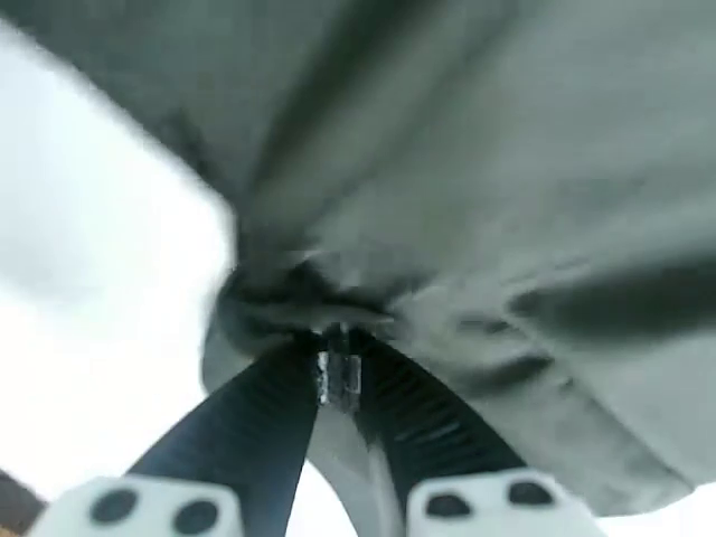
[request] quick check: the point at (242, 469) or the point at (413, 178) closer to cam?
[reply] Measured from the camera, the closer of the point at (242, 469) and the point at (413, 178) is the point at (242, 469).
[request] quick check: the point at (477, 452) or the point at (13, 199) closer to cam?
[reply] Measured from the camera, the closer of the point at (477, 452) and the point at (13, 199) is the point at (477, 452).
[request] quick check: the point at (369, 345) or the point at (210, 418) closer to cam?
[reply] Measured from the camera, the closer of the point at (369, 345) and the point at (210, 418) is the point at (210, 418).
